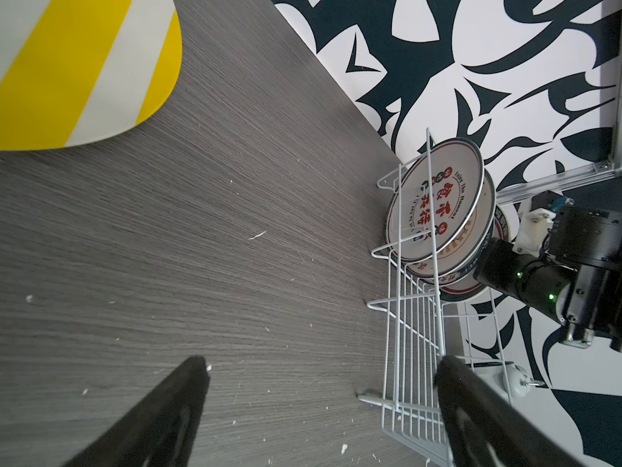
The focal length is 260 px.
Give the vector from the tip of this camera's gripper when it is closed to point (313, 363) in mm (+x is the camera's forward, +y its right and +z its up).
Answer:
(195, 1, -86)

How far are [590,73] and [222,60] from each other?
26.09 inches

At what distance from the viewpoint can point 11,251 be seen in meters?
0.144

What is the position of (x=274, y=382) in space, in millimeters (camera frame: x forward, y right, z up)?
(250, -34, -131)

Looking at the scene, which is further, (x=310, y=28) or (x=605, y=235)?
(x=310, y=28)

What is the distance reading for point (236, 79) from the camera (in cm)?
29.3

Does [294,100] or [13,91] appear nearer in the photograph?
[13,91]

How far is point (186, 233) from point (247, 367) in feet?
0.395

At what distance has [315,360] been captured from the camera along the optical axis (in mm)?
295

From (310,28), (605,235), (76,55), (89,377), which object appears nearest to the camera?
(89,377)

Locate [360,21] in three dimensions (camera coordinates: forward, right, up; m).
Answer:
(0.427, 0.084, 0.336)

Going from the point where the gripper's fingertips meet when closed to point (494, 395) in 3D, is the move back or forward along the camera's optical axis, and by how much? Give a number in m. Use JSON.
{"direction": "back", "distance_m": 0.029}

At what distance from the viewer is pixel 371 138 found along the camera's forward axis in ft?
1.801

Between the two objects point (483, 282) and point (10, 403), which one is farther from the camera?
point (483, 282)

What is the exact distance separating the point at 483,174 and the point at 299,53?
1.043 feet

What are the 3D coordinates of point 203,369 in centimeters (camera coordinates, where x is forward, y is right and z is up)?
(9.6, -3.9, -4.6)

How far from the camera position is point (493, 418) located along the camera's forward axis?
0.062m

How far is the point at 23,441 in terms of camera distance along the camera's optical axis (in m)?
0.134

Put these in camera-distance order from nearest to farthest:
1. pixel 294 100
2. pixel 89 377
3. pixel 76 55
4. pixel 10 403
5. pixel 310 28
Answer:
pixel 10 403
pixel 89 377
pixel 76 55
pixel 294 100
pixel 310 28

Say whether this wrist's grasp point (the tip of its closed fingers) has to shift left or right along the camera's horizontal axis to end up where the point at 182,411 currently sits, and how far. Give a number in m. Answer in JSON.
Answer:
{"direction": "left", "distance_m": 0.044}

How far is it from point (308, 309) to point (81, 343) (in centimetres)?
19.9

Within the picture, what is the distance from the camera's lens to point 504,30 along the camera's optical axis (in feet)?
1.388

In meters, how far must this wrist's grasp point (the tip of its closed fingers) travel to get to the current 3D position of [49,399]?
0.151

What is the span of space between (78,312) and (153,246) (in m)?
0.055

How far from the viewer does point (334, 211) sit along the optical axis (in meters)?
0.385

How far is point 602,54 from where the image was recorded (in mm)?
441

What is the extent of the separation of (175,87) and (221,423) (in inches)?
10.58
